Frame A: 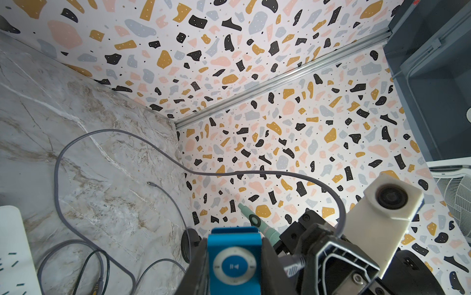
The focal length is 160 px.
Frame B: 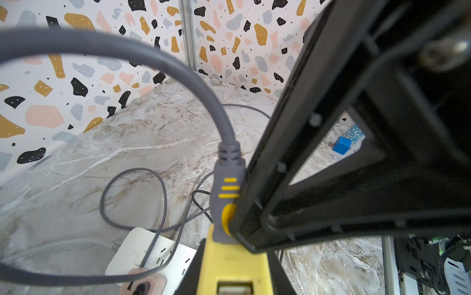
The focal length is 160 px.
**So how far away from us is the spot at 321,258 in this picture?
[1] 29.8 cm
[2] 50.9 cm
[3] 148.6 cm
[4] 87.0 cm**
1

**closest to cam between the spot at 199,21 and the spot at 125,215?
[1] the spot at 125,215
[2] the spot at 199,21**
1

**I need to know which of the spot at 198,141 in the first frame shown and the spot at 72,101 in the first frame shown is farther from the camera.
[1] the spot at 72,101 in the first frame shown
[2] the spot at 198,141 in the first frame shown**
2

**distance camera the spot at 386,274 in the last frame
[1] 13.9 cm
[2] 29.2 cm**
2

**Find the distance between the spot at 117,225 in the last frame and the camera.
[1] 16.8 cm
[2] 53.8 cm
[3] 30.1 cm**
3

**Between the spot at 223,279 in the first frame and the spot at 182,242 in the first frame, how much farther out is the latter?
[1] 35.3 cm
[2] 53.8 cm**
2

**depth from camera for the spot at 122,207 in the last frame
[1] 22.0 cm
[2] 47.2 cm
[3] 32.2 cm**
3

